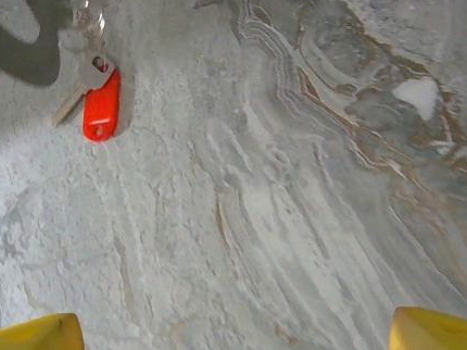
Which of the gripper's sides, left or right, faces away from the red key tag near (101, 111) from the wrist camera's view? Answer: right
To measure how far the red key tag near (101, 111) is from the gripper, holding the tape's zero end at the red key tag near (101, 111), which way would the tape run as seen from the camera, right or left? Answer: right
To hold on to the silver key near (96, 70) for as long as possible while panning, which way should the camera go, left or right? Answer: left
